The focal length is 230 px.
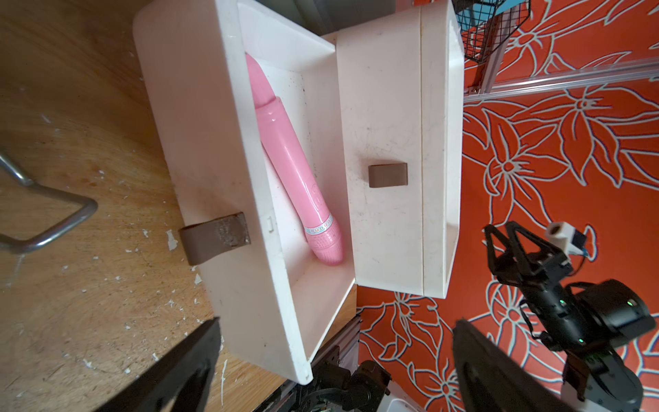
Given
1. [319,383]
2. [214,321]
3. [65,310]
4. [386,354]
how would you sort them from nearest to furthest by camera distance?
[214,321], [65,310], [319,383], [386,354]

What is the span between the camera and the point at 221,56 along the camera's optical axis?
0.382ft

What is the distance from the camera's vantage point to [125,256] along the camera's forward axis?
0.643 feet

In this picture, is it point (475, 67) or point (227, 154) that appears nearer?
point (227, 154)

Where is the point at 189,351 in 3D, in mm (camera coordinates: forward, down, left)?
(79, 49, 49)

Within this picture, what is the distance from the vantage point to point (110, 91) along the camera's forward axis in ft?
0.610

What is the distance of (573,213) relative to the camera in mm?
633

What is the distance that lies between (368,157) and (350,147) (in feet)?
0.070

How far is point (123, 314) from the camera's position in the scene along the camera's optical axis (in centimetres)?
19.4

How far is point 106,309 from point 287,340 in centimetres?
15.2

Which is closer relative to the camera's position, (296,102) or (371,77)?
(371,77)

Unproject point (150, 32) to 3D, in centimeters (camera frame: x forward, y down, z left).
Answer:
(13.4, -9.1, 10.6)

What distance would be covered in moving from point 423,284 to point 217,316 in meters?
0.204

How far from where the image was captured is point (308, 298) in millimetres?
253

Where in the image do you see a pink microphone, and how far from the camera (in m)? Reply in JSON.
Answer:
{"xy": [296, 171], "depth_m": 0.232}

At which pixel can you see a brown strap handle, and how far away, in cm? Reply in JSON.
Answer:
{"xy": [217, 237], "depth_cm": 13.6}

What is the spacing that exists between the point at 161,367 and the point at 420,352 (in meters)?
0.852

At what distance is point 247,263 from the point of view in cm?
15.5

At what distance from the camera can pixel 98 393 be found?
18.0 centimetres
